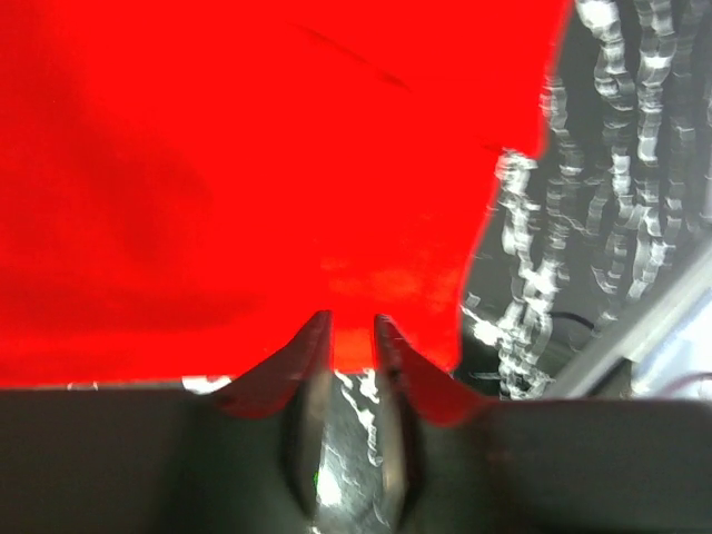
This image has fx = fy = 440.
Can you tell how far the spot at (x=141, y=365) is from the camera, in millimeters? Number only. 143
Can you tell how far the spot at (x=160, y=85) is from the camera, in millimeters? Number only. 123
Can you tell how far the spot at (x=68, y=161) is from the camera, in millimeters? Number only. 115
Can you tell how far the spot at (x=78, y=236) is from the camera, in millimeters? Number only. 121
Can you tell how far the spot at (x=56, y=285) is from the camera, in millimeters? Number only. 121
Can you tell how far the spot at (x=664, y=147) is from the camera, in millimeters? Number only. 315
